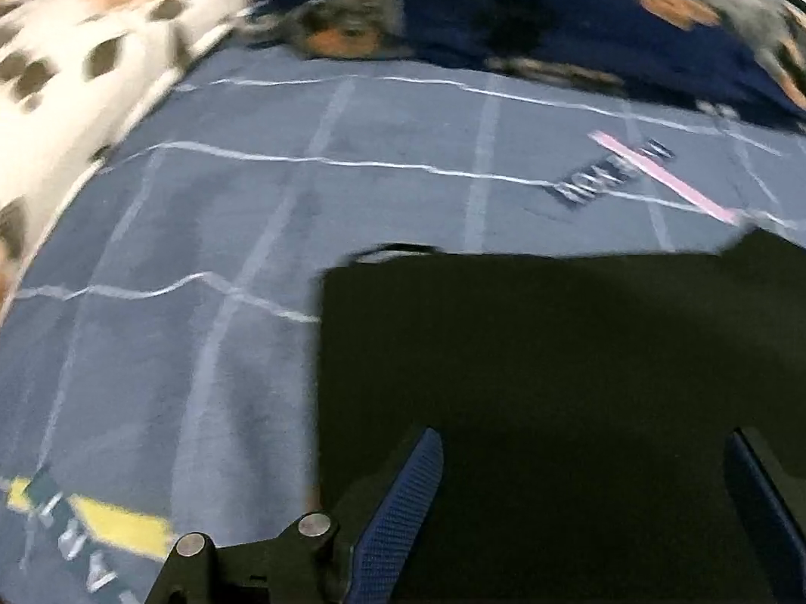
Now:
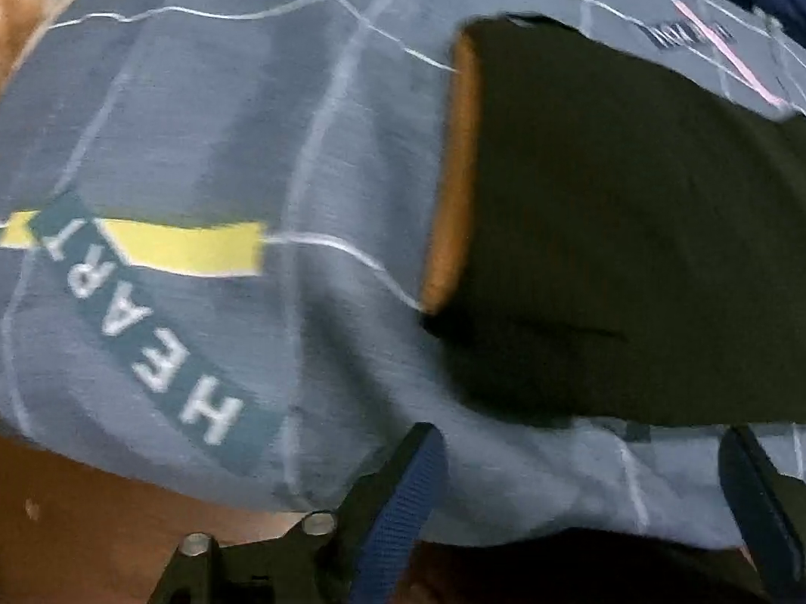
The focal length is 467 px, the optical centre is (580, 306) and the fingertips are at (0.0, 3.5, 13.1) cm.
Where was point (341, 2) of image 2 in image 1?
[207, 280]
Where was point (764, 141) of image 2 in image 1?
[694, 295]
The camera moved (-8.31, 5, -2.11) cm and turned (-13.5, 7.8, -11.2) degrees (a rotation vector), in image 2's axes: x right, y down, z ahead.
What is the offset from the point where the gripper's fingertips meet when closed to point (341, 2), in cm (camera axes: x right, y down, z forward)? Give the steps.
Match in image 1: (207, 280)
Lens distortion: too large to triangulate
Depth by eye ≈ 15.6 cm
Right of the camera ≈ -10.7 cm
Down from the camera ≈ -13.7 cm
From the fingertips = (right, down, depth) - fingertips = (-10.7, -13.7, 15.6) - (0.0, 3.5, 13.1) = (-10.7, -17.2, 2.5) cm
Would closing now pinch that exact spot? no
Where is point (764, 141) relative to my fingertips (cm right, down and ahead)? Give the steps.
Match in image 1: (694, 295)
Lens distortion: too large to triangulate
Depth by eye ≈ 28.2 cm
Right of the camera ≈ 12.4 cm
Down from the camera ≈ -11.1 cm
From the fingertips = (right, down, depth) - fingertips = (12.4, -11.1, 28.2) - (0.0, 3.5, 13.1) = (12.4, -14.6, 15.1) cm
Would closing now pinch that exact spot? no
